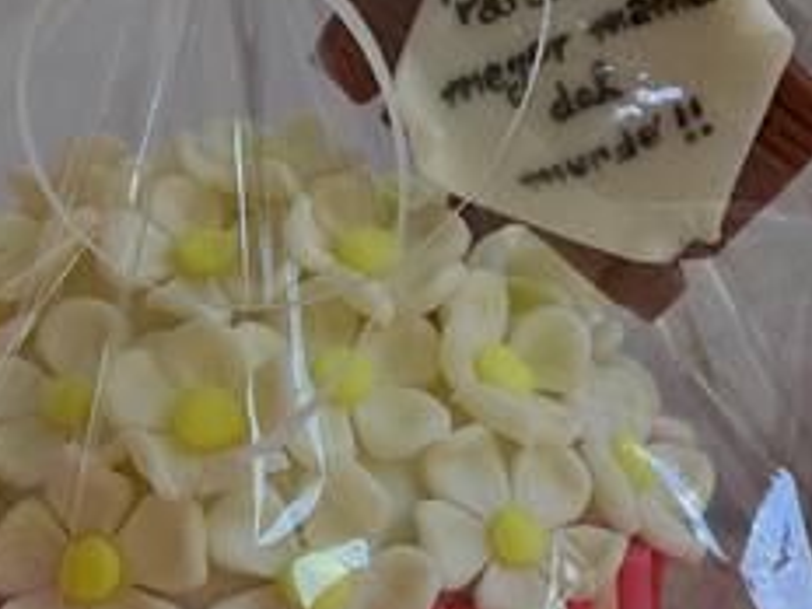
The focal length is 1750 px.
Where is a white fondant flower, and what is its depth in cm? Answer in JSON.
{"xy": [316, 575], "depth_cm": 27.5}
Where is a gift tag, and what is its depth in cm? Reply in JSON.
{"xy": [593, 71], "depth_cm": 29.7}
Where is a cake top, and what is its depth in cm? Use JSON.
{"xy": [225, 414], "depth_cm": 28.0}
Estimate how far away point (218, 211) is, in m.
0.31
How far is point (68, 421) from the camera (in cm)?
29.2
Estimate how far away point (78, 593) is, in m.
0.28
